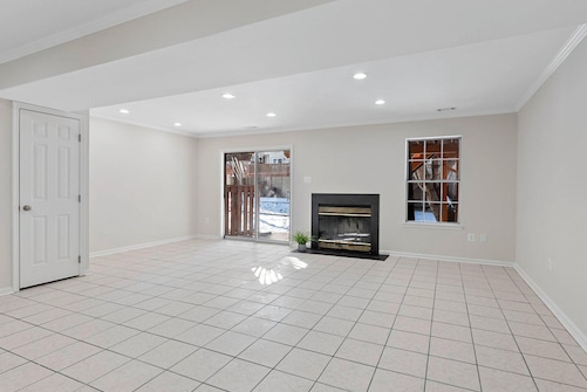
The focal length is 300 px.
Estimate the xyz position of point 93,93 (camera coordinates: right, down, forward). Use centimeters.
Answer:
(-205, -107, 327)

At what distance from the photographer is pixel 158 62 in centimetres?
246

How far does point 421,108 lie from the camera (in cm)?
468

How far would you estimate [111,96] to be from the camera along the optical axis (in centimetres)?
340

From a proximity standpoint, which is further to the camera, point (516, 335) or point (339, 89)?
point (339, 89)

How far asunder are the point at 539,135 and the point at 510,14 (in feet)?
8.22

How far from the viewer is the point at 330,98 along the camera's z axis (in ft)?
14.1

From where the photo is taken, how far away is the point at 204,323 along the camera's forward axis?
9.14ft

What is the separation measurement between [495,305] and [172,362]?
310 centimetres

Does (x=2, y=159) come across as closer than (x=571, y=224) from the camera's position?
No

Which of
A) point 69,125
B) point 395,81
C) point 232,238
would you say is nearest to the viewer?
point 395,81

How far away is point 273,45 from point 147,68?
1.18m

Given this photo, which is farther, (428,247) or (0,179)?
(428,247)

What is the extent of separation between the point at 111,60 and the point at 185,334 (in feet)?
7.45

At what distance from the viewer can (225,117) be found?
5608 millimetres

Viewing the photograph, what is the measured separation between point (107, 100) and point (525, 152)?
5374 millimetres

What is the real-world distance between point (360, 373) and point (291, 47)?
2261mm

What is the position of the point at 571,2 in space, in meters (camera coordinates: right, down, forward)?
(1.44, -1.00, 1.48)

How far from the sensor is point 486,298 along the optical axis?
327cm

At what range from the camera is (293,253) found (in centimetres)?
591

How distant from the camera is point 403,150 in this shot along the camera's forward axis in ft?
17.7

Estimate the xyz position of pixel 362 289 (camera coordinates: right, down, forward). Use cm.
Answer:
(86, 115, 367)

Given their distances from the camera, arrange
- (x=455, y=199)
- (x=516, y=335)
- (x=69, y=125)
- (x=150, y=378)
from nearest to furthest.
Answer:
(x=150, y=378) → (x=516, y=335) → (x=69, y=125) → (x=455, y=199)
